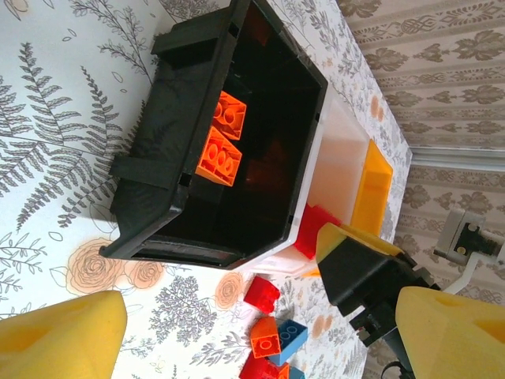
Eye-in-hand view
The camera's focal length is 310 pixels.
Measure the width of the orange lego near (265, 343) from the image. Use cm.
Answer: A grasp on the orange lego near (265, 343) requires a jaw opening of about 3.2 cm.
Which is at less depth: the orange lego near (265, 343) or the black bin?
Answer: Checking the orange lego near (265, 343) against the black bin, the one with less depth is the black bin.
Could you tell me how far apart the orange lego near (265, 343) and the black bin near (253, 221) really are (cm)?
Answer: The 3D distance between the orange lego near (265, 343) and the black bin near (253, 221) comes to 18.3 cm.
